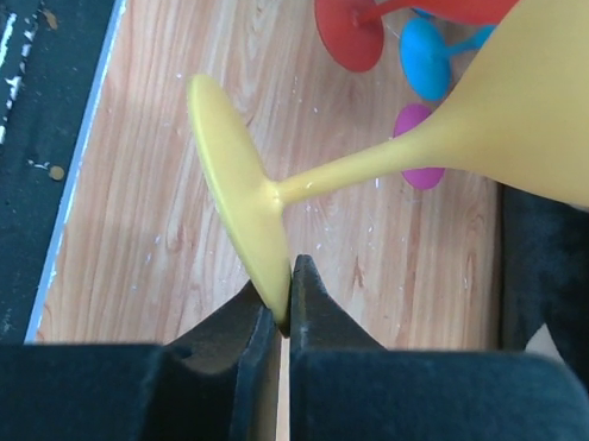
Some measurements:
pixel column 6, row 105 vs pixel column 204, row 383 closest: Pixel column 204, row 383.
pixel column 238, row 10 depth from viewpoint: 0.285 m.
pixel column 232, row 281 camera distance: 0.276 m.
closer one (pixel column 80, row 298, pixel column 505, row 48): Pixel column 505, row 48.
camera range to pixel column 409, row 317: 0.381 m.
